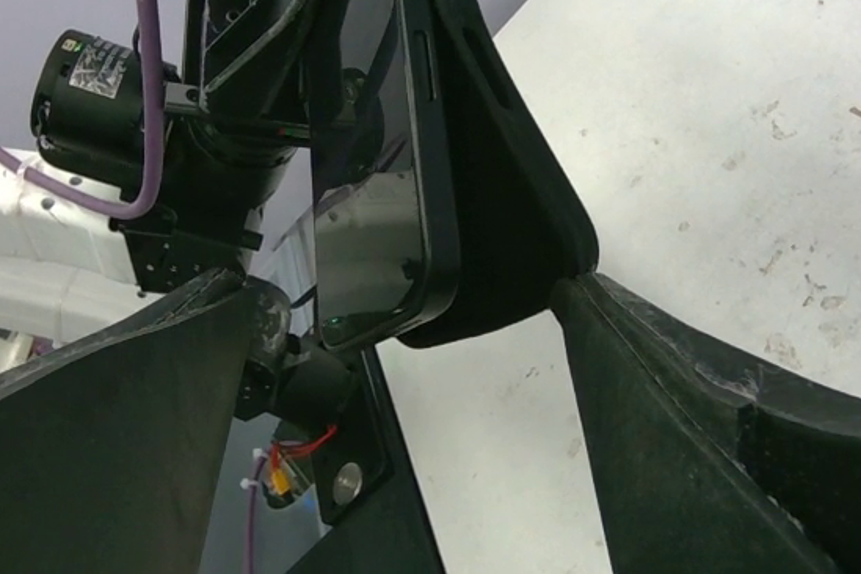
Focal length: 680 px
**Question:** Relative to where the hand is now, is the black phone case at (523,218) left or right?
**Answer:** Right.

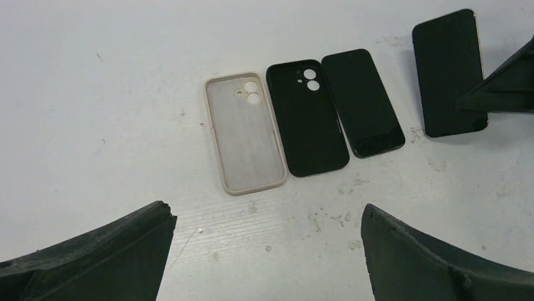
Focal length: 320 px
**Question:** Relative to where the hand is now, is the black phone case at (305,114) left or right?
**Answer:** Right.

